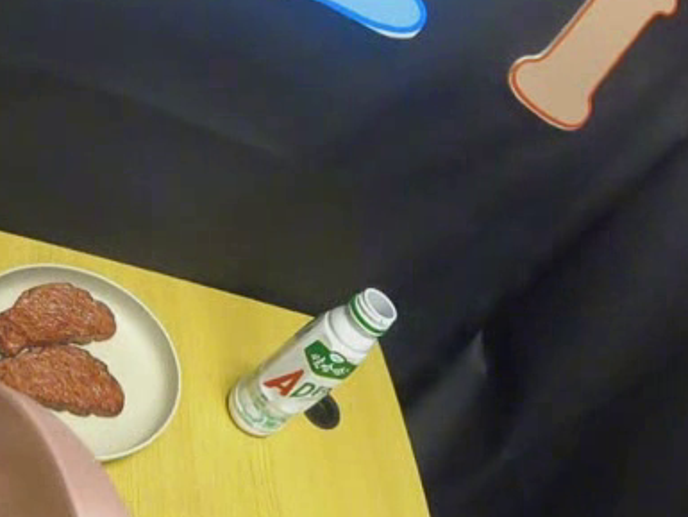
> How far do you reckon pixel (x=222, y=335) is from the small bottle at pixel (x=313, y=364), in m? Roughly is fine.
0.19
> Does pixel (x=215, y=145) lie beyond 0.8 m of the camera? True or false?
false
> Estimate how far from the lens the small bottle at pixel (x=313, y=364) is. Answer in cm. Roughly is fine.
48
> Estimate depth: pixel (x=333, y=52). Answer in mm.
517
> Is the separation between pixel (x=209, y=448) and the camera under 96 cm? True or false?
true
